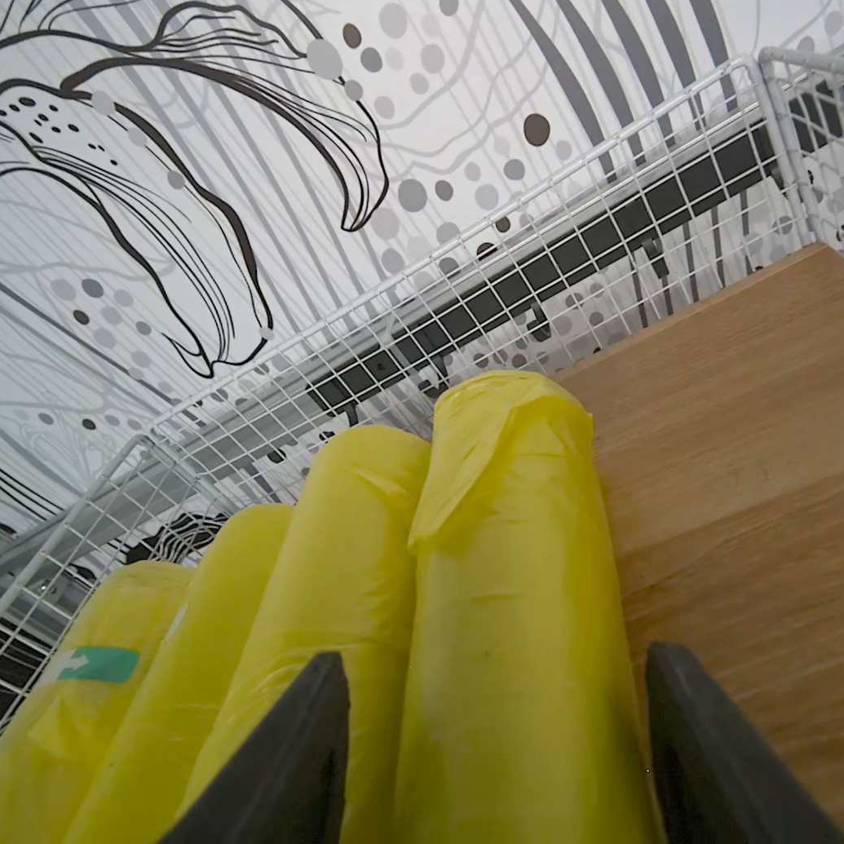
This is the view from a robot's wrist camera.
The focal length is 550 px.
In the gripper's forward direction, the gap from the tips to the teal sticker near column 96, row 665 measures 0.049m.
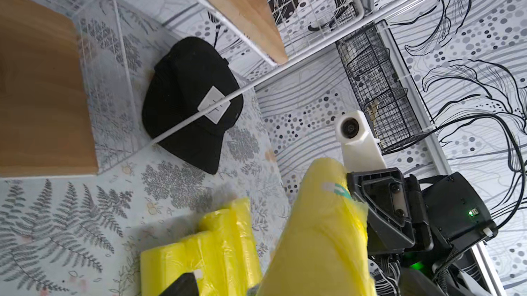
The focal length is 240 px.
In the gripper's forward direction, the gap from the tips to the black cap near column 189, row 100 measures 0.322m.
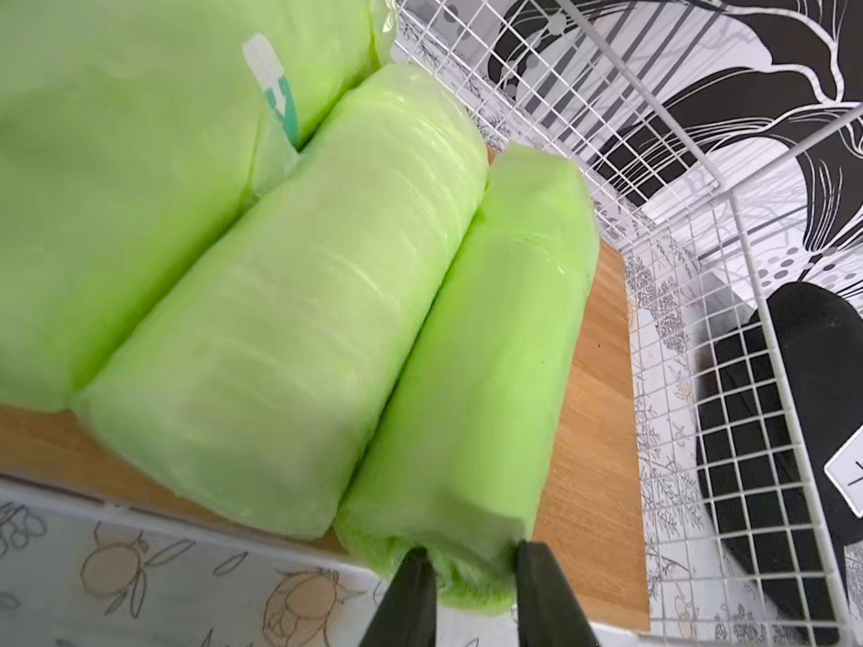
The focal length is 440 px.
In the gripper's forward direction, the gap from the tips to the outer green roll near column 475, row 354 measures 0.036m.
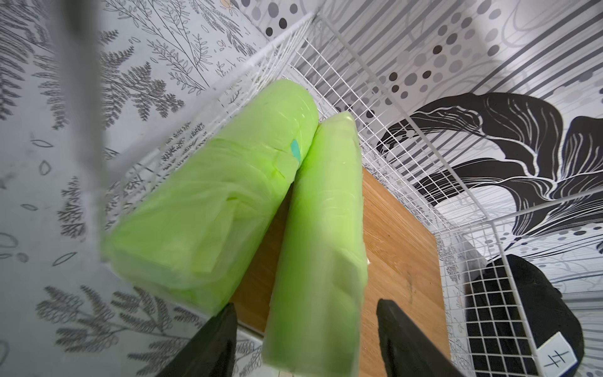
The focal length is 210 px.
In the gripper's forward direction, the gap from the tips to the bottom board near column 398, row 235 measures 0.136m.
